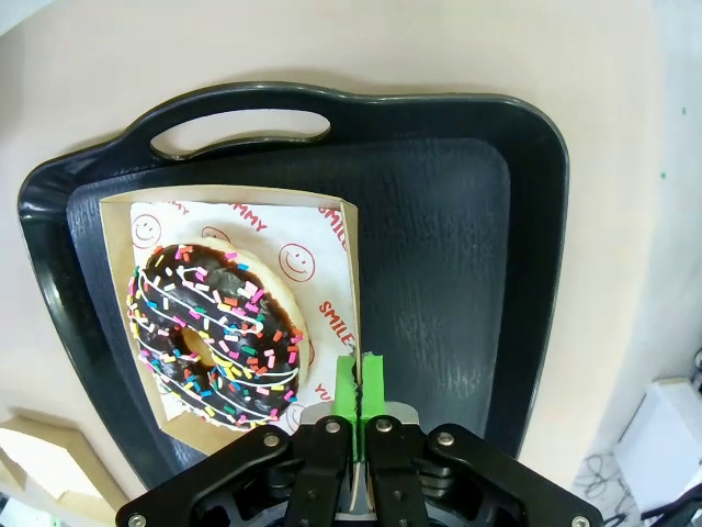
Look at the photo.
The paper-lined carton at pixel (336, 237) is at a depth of 15.1 centimeters.
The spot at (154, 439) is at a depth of 27.0 centimeters.
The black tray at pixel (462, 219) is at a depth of 19.0 centimeters.
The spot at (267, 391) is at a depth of 16.8 centimeters.
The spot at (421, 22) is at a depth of 15.5 centimeters.
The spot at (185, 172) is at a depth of 18.7 centimeters.
